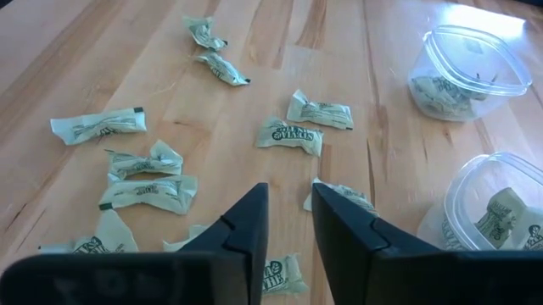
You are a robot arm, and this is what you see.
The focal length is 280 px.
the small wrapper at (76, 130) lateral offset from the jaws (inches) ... left by 5.8
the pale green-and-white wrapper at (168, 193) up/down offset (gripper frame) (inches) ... down by 1.3
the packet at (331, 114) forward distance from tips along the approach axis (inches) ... 5.6
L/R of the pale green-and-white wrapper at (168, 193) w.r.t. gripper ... left
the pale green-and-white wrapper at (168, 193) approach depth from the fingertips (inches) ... 2.4
